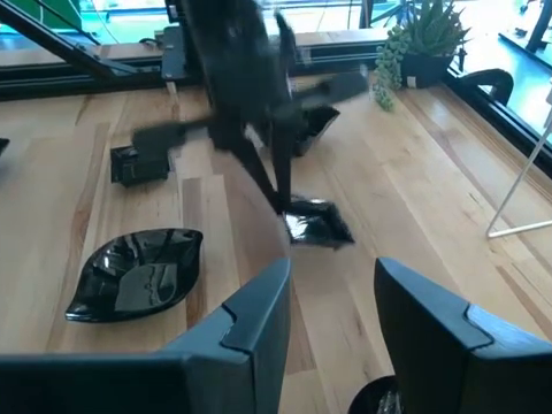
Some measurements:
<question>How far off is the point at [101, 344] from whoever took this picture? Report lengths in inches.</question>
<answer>Approximately 11.2 inches</answer>
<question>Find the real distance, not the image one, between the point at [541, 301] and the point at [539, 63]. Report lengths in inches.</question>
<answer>Approximately 125.3 inches</answer>
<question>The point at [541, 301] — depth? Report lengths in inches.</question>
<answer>Approximately 11.7 inches</answer>
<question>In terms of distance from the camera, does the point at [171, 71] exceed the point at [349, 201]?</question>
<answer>Yep</answer>
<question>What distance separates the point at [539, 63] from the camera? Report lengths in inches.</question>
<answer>Approximately 104.8 inches</answer>
